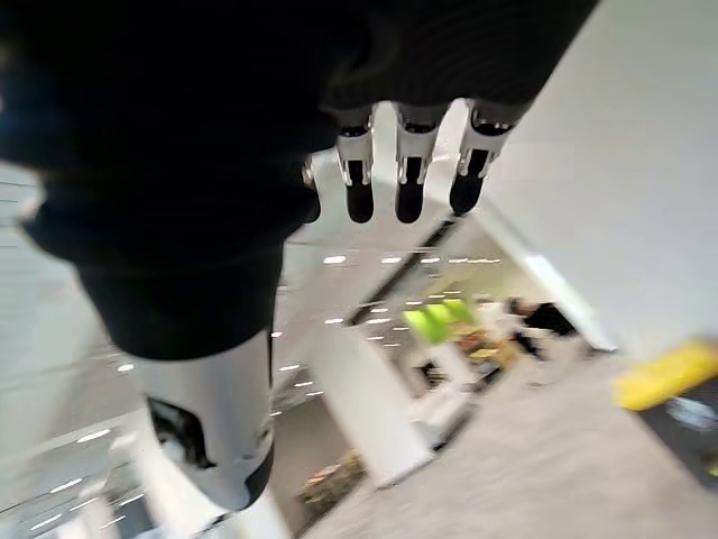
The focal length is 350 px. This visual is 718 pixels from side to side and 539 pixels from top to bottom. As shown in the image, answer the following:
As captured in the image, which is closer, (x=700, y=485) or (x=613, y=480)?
(x=700, y=485)

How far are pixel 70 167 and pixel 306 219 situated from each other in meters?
0.046

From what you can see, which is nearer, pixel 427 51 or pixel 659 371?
pixel 427 51

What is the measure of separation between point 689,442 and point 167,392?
1543mm

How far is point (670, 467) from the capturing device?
4.383 feet

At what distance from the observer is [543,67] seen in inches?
3.83

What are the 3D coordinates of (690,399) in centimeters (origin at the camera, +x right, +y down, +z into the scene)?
(105.8, 34.5, 105.5)

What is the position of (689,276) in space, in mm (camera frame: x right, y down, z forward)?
(1247, -33, 1254)

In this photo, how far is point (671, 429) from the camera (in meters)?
1.090

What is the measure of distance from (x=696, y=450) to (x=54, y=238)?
160.6 cm

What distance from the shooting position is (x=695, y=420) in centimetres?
105.5

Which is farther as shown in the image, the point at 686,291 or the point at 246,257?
the point at 686,291

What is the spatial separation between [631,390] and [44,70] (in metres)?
1.612

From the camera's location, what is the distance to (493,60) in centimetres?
9.7

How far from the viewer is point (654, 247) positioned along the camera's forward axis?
1.305 metres

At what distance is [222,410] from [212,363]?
48mm

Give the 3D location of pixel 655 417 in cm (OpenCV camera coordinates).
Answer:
(99.0, 41.6, 110.5)

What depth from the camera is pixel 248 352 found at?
5.66 inches

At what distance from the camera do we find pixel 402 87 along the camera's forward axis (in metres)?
0.144

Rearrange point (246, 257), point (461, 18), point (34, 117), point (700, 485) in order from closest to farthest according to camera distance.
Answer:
point (34, 117) → point (246, 257) → point (461, 18) → point (700, 485)

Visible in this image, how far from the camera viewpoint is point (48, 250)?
0.263 ft

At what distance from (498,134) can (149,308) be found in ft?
0.646

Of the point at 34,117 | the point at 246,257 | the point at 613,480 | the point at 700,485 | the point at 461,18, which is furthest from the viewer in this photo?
the point at 613,480
